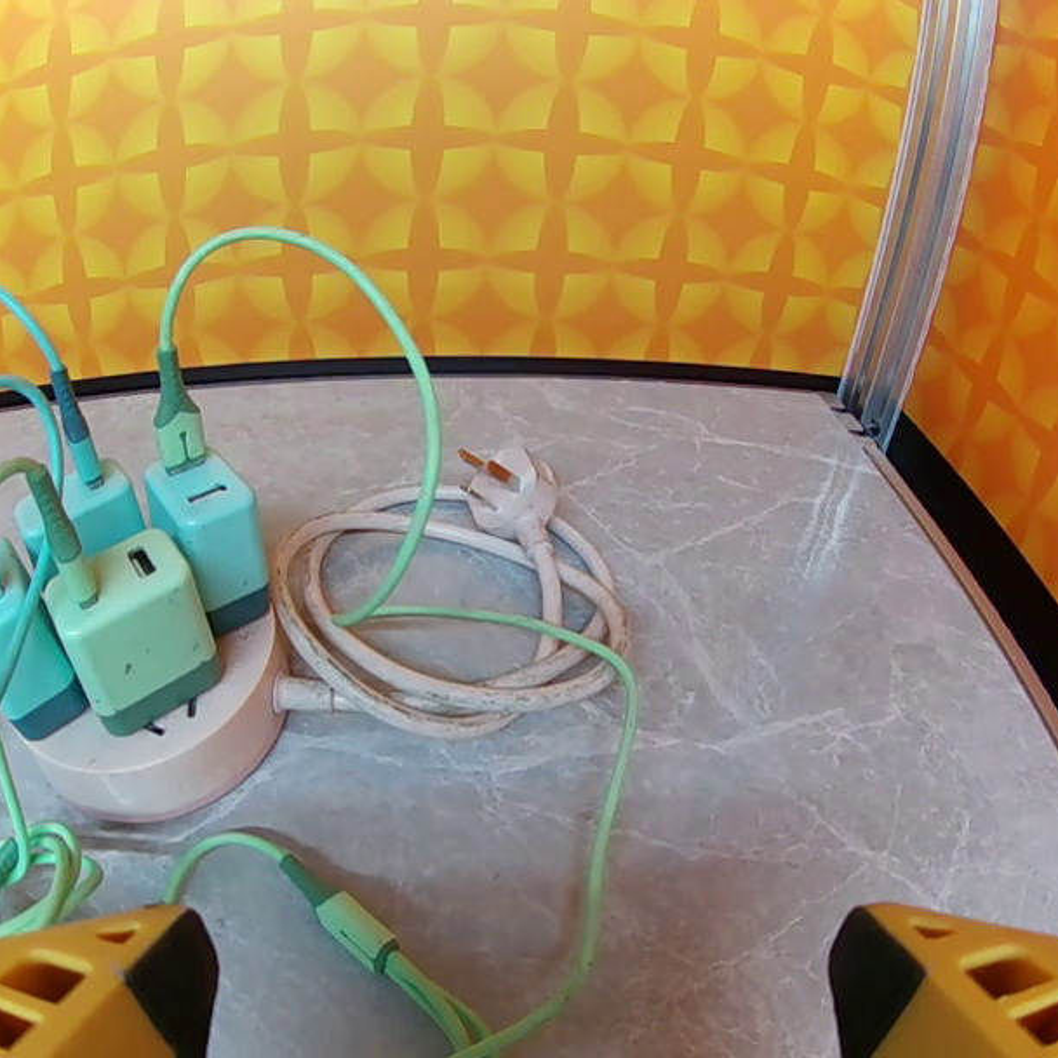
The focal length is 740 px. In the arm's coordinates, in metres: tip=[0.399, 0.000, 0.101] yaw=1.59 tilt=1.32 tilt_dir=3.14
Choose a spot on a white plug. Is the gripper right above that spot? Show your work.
White plug: at (510, 493)
Going straight down, the gripper lands at: (506, 1042)
Offset right in the picture ≈ -0.001 m
Offset up in the picture ≈ 0.197 m
Picture right, in the arm's axes = (cos(yaw), sin(yaw)) = (cos(1.59), sin(1.59)) = (-0.019, 1.000)
Picture up, in the arm's axes = (-sin(yaw), cos(yaw)) = (-1.000, -0.019)
Move = offset right * picture right + offset up * picture up = -0.001 * (-0.019, 1.000) + 0.197 * (-1.000, -0.019) = (-0.197, -0.005) m
Target = tip + move = (0.399, 0.000) + (-0.197, -0.005) = (0.202, -0.005) m
Distance to move = sqrt((-0.197)^2 + (-0.005)^2) = 0.197 m
Lined up (within 0.02 m)? 0.197 >= 0.02, so no
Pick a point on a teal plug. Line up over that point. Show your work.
Teal plug: at (202, 505)
Going straight down, the gripper lands at: (506, 1042)
Offset right in the picture ≈ -0.090 m
Offset up in the picture ≈ 0.119 m
Picture right, in the arm's axes = (cos(yaw), sin(yaw)) = (cos(1.59), sin(1.59)) = (-0.019, 1.000)
Picture up, in the arm's axes = (-sin(yaw), cos(yaw)) = (-1.000, -0.019)
Move = offset right * picture right + offset up * picture up = -0.090 * (-0.019, 1.000) + 0.119 * (-1.000, -0.019) = (-0.117, -0.092) m
Target = tip + move = (0.399, 0.000) + (-0.117, -0.092) = (0.282, -0.092) m
Distance to move = sqrt((-0.117)^2 + (-0.092)^2) = 0.149 m
Lined up before moving (within 0.02 m)? 0.149 >= 0.02, so no
